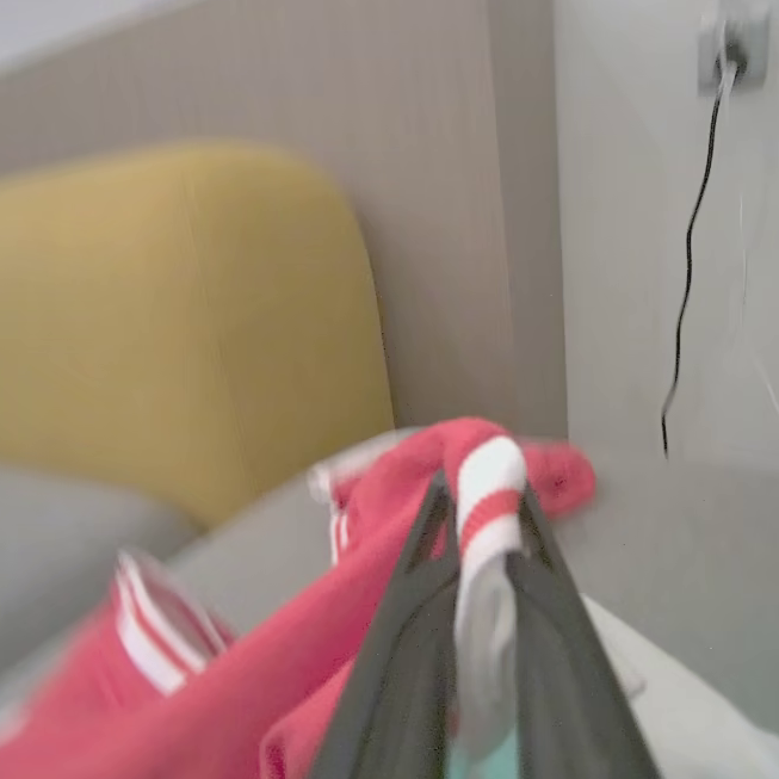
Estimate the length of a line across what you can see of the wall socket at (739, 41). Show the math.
Real size ≈ 8.8 cm
Endpoints: (698, 40), (768, 43)
Size in the image = sqrt((768 - 698)^2 + (43 - 40)^2) = 70 px
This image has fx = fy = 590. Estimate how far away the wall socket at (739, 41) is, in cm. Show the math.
Distance from the camera = focal length * real size / size in the image = 590 * 8.8 / 70 = 74.2 cm
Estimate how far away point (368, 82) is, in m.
0.712
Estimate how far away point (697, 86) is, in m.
0.780
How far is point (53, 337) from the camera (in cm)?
64.1
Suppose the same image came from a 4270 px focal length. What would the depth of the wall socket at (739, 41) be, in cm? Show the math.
Distance from the camera = focal length * real size / size in the image = 4270 * 8.8 / 70 = 536.8 cm
